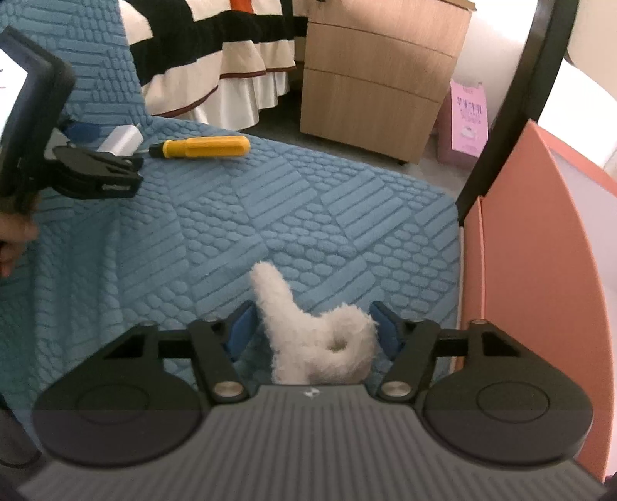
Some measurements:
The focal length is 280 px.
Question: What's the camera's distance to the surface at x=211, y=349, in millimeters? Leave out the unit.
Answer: 72

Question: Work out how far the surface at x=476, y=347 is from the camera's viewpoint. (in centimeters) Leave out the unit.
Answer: 6.8

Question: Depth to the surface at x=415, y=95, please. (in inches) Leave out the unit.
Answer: 26.8

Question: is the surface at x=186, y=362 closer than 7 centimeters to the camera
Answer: No.

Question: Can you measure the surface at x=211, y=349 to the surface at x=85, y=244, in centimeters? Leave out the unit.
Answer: 21.9

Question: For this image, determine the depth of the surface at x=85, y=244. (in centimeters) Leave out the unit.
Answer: 19.9

